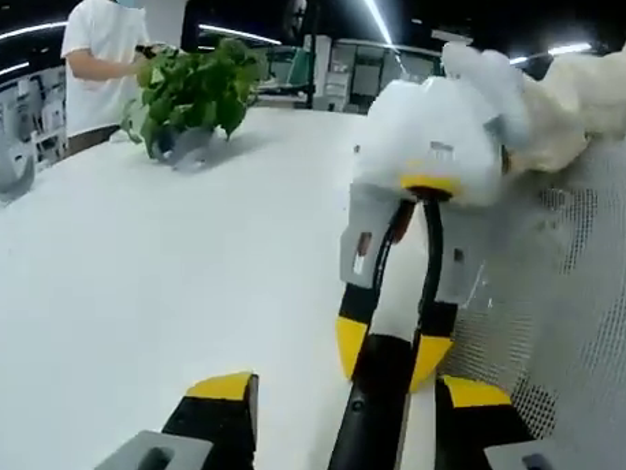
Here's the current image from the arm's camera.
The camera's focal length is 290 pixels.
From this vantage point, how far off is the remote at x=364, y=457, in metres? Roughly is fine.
0.13m
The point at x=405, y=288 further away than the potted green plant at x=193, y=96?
no
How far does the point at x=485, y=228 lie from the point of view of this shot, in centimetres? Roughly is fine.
15cm
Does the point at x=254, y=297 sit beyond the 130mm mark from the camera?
yes
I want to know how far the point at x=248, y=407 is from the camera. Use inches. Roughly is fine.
3in
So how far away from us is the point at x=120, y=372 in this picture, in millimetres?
177mm
